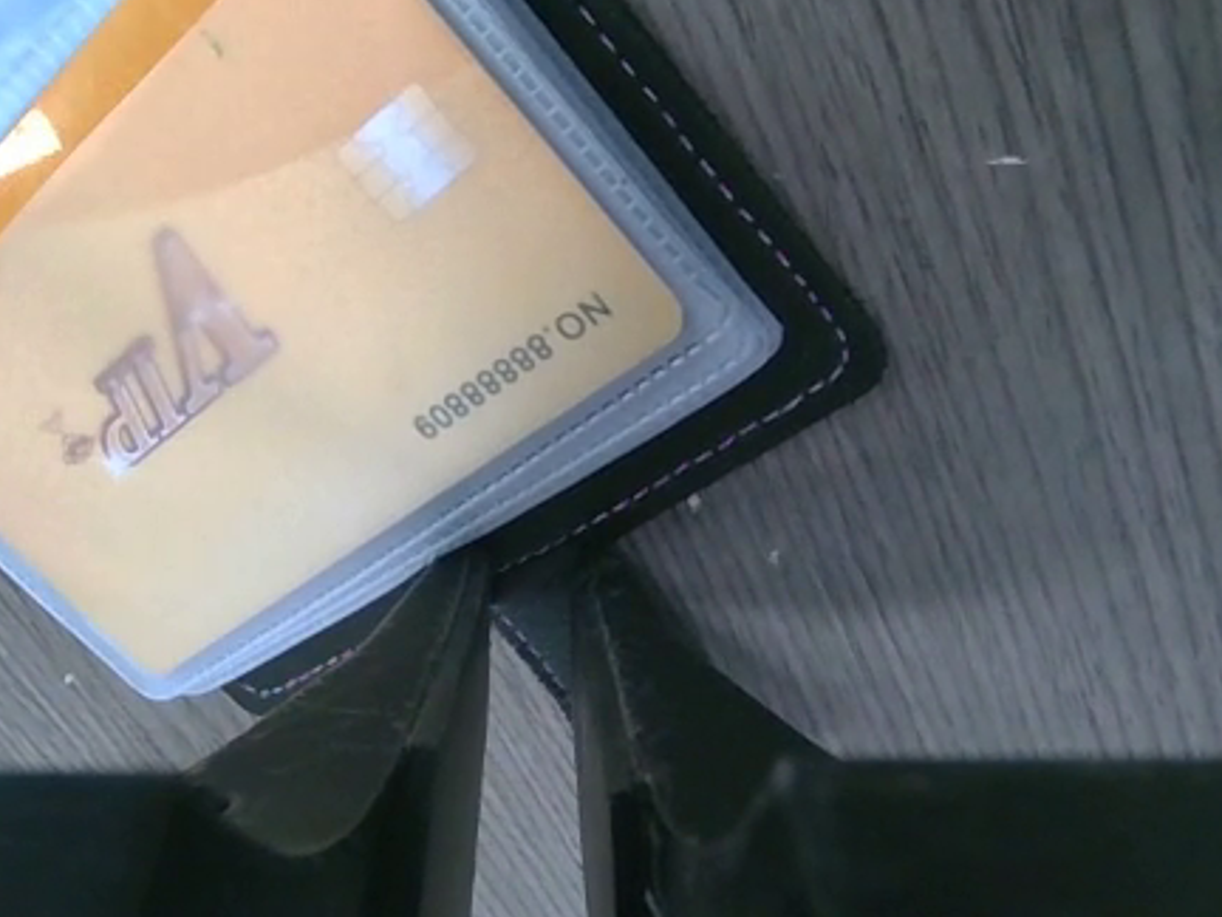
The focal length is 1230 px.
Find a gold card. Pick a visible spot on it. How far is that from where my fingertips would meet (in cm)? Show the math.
Where the fingertips would meet: at (523, 571), depth ~ 14.9 cm
Gold card: at (275, 281), depth ~ 11.7 cm
Forward = object depth - fingertip depth = 11.7 - 14.9 = -3.2 cm
Right of the fingertips ~ -2.3 cm
Down from the fingertips ~ -3.2 cm
Straight-line distance = sqrt(forward**2 + right**2 + down**2) = sqrt((-3.2)**2 + (-2.3)**2 + (-3.2)**2) = 5.1 cm
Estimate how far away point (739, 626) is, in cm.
15.1
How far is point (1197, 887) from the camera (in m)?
0.031
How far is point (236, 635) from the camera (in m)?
0.144
